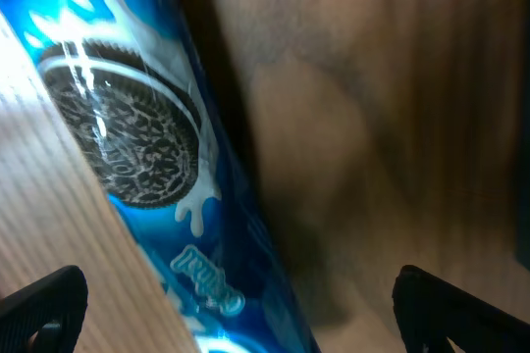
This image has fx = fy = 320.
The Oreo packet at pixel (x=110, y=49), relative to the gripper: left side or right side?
left
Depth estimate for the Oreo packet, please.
7.3 cm
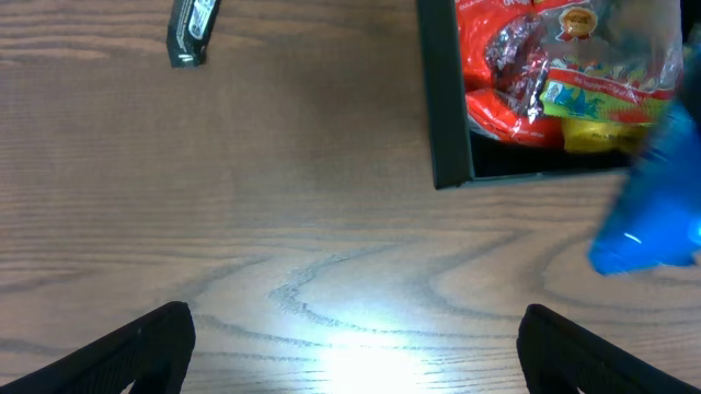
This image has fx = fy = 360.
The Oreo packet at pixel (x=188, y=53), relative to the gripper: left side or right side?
left
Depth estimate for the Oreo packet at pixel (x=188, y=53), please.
28.5 cm
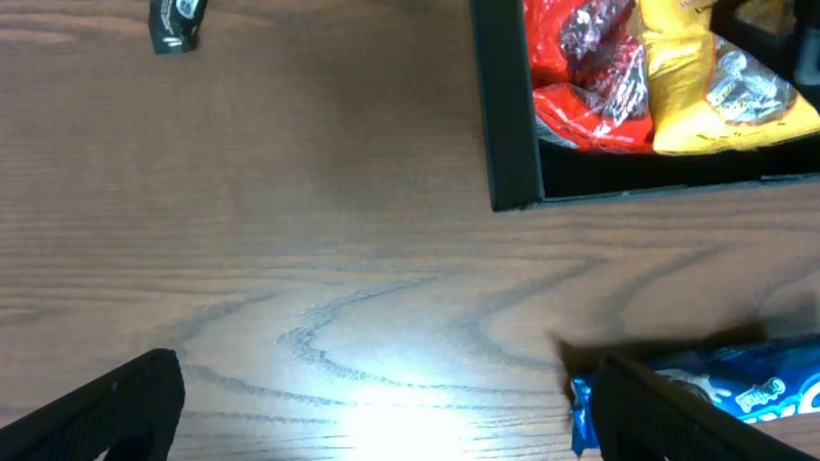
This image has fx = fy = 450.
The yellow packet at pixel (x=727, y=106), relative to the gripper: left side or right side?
right
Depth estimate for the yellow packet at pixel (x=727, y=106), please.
23.7 cm
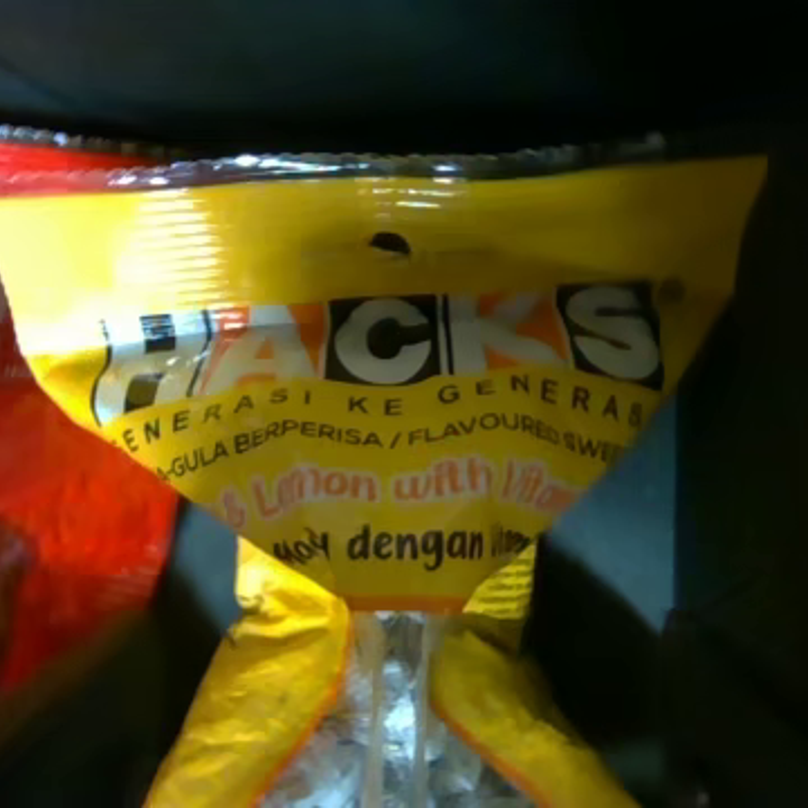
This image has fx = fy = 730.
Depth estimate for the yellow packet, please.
12.6 cm
